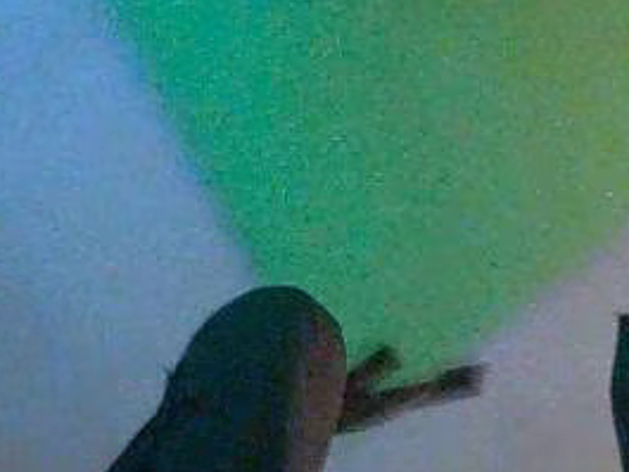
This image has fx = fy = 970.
(1) Please report the distance between the lens and the spot at column 217, row 361. Report lengths in m. Just the number.
Solution: 0.086
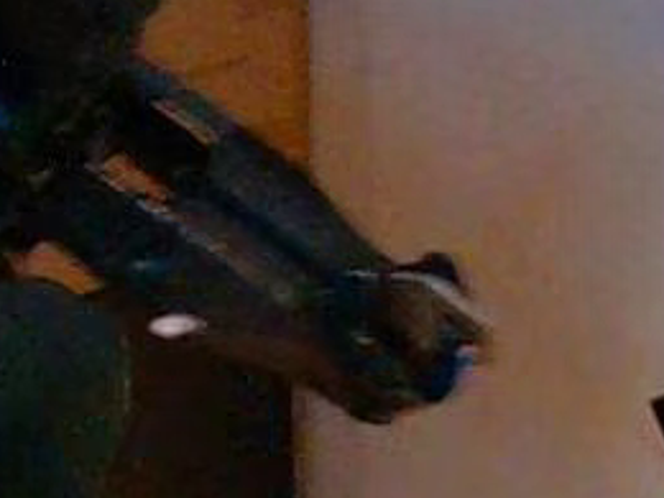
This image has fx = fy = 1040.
(2) Please report the distance between the lens and the spot at column 16, row 466. Report lengths in m. Just the number.
Solution: 0.077
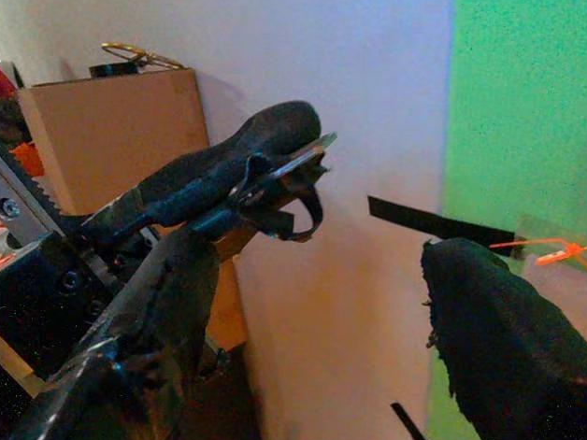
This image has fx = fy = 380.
(3) Please report the distance between the lens and the spot at column 128, row 230. Report lengths in m. Just the number.
Solution: 0.113
